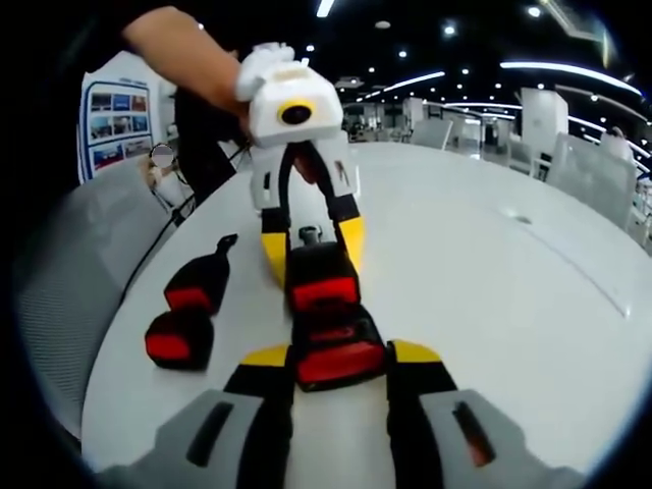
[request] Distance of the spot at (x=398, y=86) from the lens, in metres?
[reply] 4.546 m.
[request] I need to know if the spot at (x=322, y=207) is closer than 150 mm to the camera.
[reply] No.
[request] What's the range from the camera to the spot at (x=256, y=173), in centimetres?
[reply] 16.5 cm.
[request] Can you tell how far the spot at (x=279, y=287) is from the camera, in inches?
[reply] 7.3 in.
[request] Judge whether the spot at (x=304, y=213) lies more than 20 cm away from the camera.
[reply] Yes.
